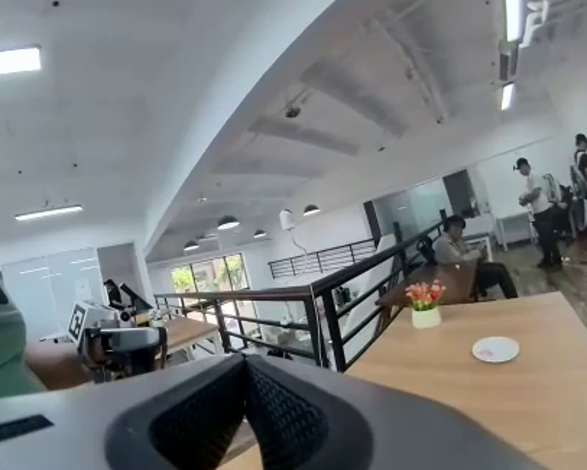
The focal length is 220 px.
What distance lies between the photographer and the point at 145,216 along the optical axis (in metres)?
3.924

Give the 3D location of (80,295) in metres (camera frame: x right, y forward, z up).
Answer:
(-4.399, 3.103, -1.220)

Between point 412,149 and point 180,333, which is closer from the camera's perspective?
point 180,333

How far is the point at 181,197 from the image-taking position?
231.5cm

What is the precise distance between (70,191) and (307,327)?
206.14 inches

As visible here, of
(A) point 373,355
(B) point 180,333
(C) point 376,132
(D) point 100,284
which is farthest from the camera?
(C) point 376,132

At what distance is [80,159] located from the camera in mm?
2703

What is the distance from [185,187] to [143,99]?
5.638 feet

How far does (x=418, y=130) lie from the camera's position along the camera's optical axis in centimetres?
568.0

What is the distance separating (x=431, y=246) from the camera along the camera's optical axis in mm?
2380

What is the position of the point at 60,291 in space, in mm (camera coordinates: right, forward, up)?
(-4736, 2816, -1093)

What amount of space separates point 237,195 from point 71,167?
4.306 meters

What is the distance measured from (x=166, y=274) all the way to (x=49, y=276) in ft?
12.228

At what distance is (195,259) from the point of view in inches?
275.60

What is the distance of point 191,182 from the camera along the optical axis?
6.682ft

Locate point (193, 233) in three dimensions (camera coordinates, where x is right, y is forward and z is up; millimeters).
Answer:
(-3460, 7025, 89)

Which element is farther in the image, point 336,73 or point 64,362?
point 336,73

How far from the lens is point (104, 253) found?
12.561 ft

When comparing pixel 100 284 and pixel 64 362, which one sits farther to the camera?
pixel 100 284

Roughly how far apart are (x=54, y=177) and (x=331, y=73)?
5.266 metres

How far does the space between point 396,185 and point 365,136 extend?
171.3 centimetres

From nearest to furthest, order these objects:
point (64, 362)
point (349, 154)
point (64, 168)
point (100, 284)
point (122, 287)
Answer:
point (64, 362) → point (122, 287) → point (64, 168) → point (100, 284) → point (349, 154)

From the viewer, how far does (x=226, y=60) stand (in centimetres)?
129.7
